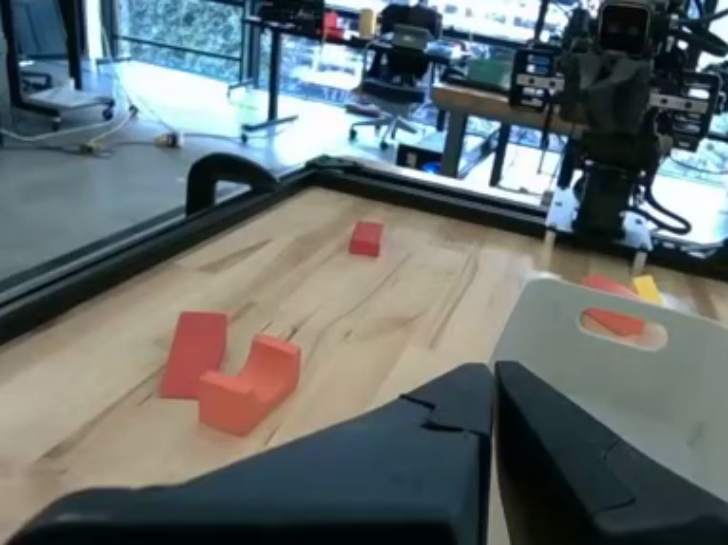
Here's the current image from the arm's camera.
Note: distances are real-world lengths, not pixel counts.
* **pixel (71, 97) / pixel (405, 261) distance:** 4.07 metres.
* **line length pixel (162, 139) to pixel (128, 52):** 1.78 metres.
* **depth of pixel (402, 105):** 3.91 metres.
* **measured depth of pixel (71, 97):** 4.07 metres.
